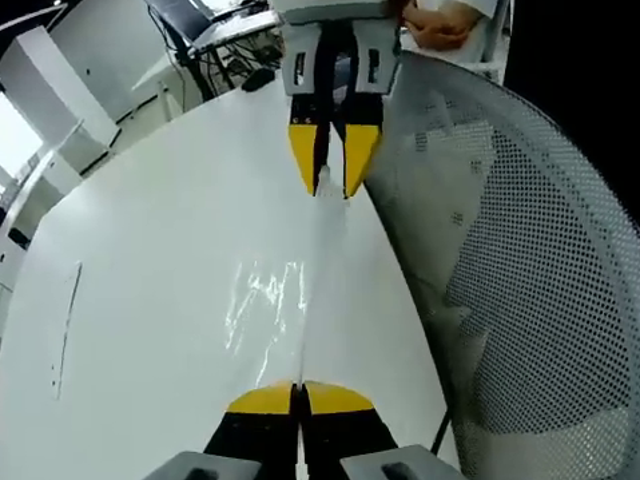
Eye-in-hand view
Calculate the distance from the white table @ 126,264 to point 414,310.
44.5 centimeters
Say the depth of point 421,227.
27.8 centimeters
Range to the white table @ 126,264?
40.0 centimeters
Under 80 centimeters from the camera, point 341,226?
yes
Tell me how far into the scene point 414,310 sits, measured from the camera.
24.7 centimeters
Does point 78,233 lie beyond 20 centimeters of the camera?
yes
